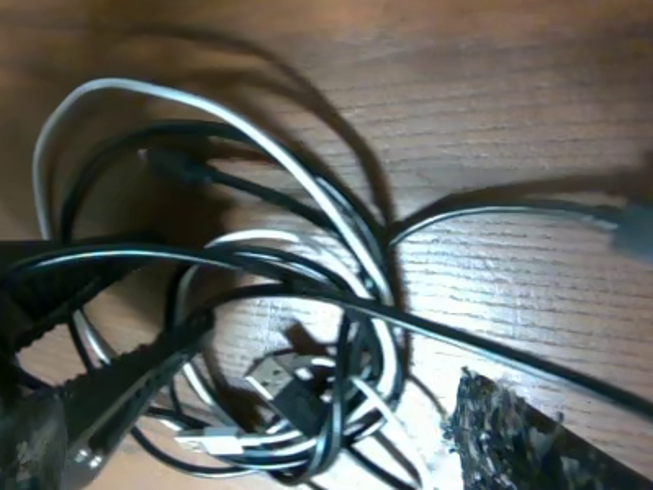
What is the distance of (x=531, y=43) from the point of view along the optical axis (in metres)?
0.15

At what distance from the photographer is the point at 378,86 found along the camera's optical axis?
166 mm

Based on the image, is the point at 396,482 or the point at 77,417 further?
the point at 396,482

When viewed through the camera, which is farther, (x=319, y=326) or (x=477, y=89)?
(x=319, y=326)

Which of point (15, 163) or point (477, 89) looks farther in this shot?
point (15, 163)

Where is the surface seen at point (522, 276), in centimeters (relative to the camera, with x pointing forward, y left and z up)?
(17.0, -5.8, -0.9)

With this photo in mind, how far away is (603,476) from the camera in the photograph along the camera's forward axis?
67mm

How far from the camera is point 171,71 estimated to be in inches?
7.34

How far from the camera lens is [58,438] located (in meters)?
0.08

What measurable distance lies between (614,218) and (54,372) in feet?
0.84

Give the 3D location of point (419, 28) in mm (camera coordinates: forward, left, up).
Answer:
(157, -26, 62)

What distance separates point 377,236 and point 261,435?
9.7 centimetres

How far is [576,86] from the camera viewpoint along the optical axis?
15.0 cm

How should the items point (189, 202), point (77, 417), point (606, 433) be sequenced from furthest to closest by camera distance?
point (189, 202), point (606, 433), point (77, 417)

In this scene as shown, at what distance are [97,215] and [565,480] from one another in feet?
0.66

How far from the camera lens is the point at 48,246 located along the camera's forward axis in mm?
178

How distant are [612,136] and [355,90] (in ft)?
0.23

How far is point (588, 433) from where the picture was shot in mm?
179

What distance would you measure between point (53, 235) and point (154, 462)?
12.4 cm

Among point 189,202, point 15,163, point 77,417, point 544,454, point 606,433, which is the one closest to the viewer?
point 544,454

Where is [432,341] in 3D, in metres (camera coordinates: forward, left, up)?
(0.187, -0.035, -0.033)

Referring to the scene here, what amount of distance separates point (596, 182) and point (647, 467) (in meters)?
0.09

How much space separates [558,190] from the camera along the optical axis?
160 millimetres
